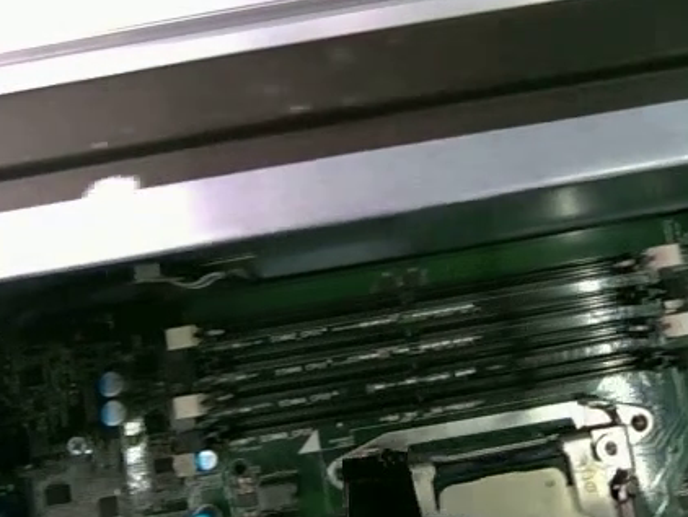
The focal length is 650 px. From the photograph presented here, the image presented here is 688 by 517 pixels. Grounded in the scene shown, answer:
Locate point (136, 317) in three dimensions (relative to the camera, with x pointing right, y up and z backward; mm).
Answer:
(-68, -19, -212)

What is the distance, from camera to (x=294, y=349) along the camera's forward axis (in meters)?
0.208

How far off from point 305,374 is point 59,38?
158 millimetres

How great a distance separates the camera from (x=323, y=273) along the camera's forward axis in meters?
0.211

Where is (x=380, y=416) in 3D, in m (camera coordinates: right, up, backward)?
(0.012, -0.050, -0.206)

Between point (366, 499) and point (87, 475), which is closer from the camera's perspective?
point (366, 499)

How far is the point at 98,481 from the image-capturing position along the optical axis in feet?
0.676

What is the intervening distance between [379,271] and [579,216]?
0.213ft

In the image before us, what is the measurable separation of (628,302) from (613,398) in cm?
3.1

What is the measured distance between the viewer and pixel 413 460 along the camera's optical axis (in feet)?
0.662

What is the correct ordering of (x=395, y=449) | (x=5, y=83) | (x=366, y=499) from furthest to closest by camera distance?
(x=5, y=83)
(x=395, y=449)
(x=366, y=499)

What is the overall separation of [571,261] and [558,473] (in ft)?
0.215

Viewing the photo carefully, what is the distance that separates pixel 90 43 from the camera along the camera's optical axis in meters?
0.242

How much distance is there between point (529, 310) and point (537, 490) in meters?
0.054

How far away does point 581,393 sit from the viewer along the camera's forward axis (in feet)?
0.673

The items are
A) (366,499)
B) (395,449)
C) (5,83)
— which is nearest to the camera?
(366,499)

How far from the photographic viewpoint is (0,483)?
0.670ft

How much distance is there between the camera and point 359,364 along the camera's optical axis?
0.681ft

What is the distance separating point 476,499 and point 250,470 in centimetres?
7.0

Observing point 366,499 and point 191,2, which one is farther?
point 191,2

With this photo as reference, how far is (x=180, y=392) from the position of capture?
0.649ft

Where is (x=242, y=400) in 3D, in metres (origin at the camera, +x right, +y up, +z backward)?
(-0.032, -0.045, -0.205)

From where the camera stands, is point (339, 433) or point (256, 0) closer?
point (339, 433)
